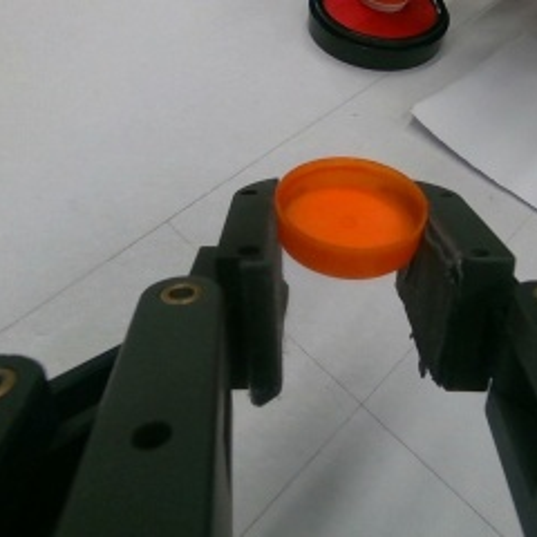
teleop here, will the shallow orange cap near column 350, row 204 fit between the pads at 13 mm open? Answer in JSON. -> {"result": false}
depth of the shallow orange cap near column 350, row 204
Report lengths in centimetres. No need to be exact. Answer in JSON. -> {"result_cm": 11}
